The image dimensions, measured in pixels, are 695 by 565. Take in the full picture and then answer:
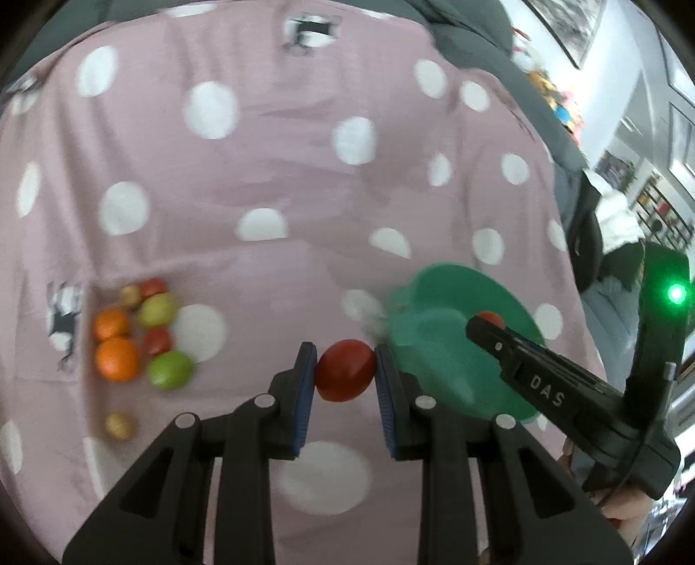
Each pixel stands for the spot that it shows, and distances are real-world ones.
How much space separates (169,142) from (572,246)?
1.17 m

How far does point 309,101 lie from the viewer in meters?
0.27

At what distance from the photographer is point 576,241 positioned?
72.3 centimetres

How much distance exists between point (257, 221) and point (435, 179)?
1.052 ft

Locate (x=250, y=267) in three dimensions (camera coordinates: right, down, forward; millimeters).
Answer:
(-111, -19, 289)

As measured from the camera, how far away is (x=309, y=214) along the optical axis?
37.0cm

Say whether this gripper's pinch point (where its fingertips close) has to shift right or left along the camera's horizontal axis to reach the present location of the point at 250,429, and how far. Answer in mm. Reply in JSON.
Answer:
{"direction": "left", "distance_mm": 27}

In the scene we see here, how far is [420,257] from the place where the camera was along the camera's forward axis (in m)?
0.43

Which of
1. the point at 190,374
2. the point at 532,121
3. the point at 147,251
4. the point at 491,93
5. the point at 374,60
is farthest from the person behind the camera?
the point at 532,121

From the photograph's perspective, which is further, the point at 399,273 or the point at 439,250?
the point at 439,250

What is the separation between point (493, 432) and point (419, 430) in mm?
23

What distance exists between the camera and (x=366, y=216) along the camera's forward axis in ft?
1.35

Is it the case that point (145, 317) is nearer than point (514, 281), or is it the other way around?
point (145, 317)

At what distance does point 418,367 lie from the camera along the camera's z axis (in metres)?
0.20

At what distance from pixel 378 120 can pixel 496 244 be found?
301 mm

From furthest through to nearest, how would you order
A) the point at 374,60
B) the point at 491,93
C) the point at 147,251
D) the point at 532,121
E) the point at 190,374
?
1. the point at 532,121
2. the point at 491,93
3. the point at 374,60
4. the point at 147,251
5. the point at 190,374

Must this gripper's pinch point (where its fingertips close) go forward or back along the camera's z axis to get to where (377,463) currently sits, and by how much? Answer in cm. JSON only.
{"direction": "forward", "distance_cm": 4.7}

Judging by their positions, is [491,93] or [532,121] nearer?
[491,93]

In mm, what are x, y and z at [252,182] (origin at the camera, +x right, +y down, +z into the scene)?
(-121, -129, 304)

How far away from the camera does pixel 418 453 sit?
6.4 cm

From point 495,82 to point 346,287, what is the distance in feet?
1.94

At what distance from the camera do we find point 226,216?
1.037 feet

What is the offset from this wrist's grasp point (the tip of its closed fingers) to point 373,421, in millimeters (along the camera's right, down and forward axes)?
(23, 86, 82)

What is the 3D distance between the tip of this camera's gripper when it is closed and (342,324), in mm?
130

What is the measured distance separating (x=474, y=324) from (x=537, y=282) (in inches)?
14.88

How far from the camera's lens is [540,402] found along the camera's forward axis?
7.8 centimetres

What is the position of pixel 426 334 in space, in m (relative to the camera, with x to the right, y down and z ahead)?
(0.095, 0.060, 0.313)
